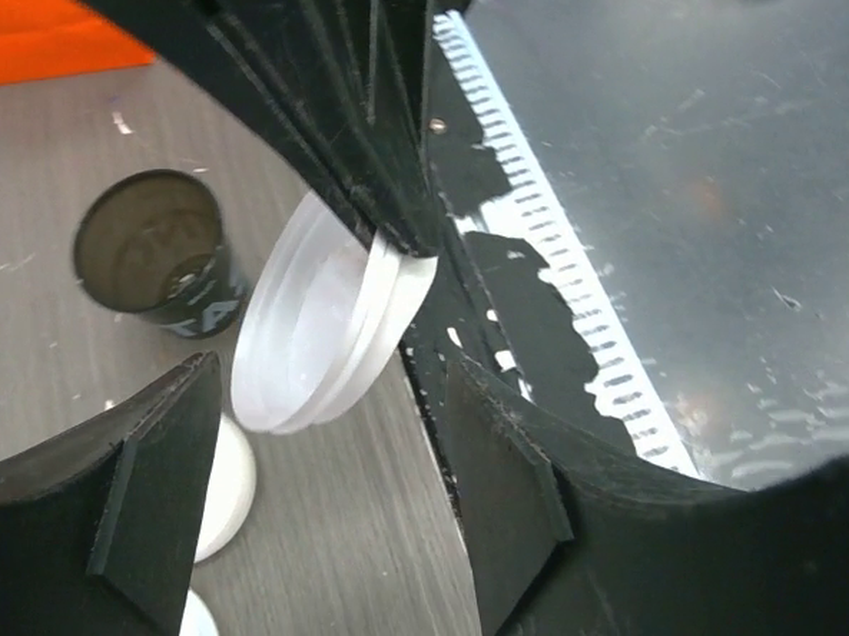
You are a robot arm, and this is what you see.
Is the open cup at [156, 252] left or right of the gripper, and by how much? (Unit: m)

Left 0.121 m

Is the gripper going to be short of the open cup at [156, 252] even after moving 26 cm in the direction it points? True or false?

False

